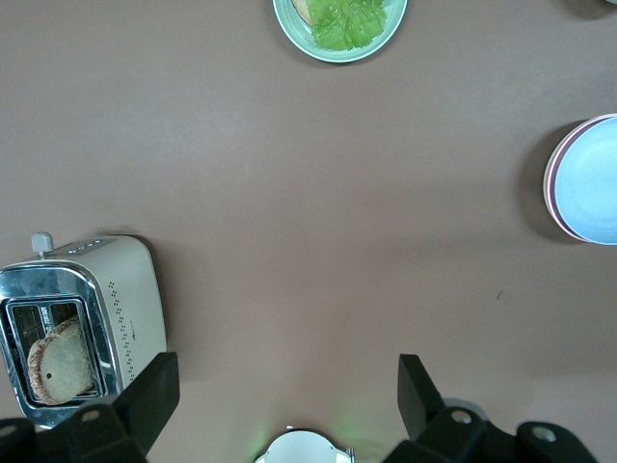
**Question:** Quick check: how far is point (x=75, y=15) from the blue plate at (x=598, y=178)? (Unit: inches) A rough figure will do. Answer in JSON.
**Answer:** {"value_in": 34}

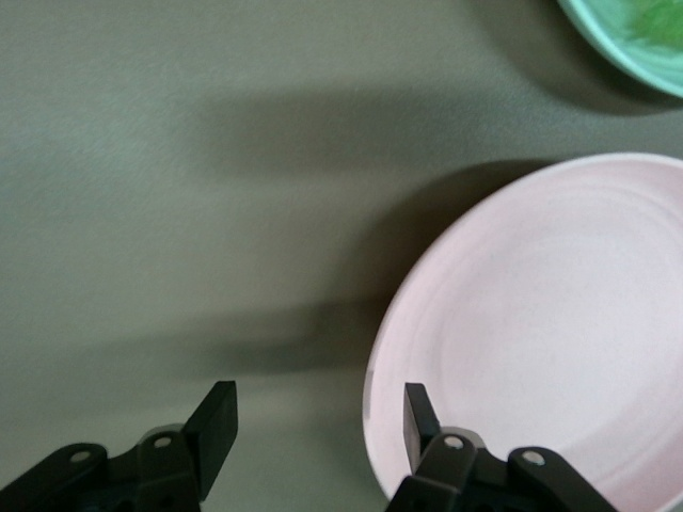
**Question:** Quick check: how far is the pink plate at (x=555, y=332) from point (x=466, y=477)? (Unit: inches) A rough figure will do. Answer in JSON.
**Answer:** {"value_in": 5}

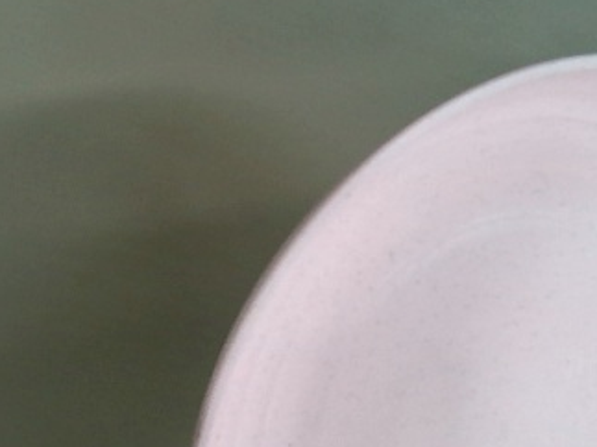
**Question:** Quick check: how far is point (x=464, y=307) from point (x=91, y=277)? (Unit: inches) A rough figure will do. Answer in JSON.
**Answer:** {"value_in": 8}

